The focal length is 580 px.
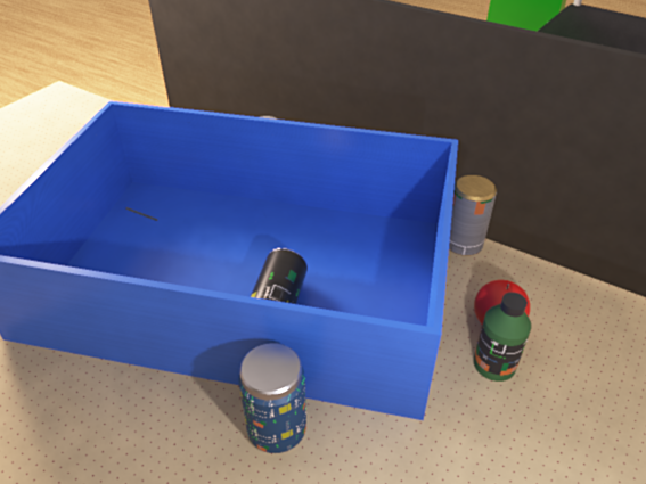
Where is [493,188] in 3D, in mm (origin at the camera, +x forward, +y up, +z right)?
(900, 83, 265)

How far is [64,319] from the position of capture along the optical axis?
2.507ft

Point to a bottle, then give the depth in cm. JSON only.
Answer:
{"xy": [503, 338], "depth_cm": 72.5}

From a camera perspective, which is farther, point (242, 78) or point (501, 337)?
point (242, 78)

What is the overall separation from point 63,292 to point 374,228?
51.1 cm

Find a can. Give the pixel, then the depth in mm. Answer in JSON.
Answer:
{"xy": [471, 214], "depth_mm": 902}

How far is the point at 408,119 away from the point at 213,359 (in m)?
0.822

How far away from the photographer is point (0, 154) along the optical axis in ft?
3.913

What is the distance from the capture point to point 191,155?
1.040 m

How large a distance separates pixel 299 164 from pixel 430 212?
0.242 meters

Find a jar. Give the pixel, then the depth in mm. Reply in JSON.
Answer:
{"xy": [274, 398], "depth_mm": 626}

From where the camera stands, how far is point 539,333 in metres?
0.843

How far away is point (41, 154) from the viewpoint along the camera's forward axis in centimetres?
119.3

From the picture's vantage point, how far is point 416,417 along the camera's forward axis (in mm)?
736

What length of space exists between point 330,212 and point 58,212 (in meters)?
0.449

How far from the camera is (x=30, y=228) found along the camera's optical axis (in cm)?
84.3

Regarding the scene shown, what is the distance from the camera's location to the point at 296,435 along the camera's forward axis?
69.3cm

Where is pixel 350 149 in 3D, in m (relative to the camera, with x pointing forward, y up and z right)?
(0.960, 0.153, 0.045)

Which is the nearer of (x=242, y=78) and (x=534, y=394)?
(x=534, y=394)
